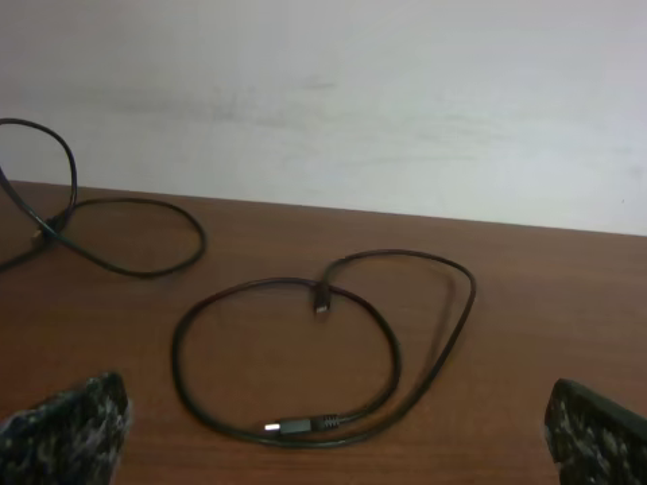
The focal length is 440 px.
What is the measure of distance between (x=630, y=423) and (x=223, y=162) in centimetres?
60.0

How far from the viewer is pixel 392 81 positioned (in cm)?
55.5

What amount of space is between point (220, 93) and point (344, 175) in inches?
7.73

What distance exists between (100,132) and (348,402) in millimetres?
507

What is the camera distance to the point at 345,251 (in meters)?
0.538

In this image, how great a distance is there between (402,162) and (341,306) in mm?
258

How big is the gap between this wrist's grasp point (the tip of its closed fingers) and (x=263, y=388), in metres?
0.264

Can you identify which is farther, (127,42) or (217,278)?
(127,42)

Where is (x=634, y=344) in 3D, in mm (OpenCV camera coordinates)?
(304, 100, 409)

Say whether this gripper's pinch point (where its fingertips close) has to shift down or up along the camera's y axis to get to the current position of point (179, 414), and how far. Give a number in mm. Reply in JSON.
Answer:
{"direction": "down", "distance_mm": 90}

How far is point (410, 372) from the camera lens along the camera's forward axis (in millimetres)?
365

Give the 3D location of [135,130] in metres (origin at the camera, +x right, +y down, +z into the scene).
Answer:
(-0.255, -0.153, 0.608)

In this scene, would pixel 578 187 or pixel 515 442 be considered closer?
pixel 515 442

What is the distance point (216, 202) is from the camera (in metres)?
0.637

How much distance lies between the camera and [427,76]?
1.801 feet

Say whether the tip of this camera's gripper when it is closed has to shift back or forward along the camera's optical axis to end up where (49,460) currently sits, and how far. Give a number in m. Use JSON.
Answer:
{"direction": "back", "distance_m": 0.025}

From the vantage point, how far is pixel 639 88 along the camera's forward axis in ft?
1.758

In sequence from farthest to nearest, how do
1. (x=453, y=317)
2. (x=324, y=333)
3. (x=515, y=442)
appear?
(x=453, y=317), (x=324, y=333), (x=515, y=442)

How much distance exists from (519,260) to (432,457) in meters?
0.325

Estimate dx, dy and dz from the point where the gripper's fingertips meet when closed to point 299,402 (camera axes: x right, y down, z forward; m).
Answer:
(-0.022, 0.087, 0.238)

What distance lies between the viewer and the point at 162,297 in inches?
17.21

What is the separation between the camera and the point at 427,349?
391mm

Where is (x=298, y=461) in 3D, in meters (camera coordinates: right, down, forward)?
(-0.016, 0.145, 0.289)

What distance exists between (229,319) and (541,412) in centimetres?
27.7

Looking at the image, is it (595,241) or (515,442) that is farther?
(595,241)

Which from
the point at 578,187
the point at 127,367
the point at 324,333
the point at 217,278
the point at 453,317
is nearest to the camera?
the point at 127,367

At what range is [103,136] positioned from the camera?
2.021 feet
